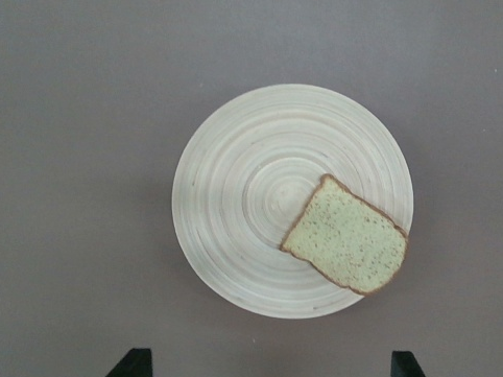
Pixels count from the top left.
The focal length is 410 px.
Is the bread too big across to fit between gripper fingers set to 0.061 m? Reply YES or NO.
YES.
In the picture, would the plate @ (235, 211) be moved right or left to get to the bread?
right
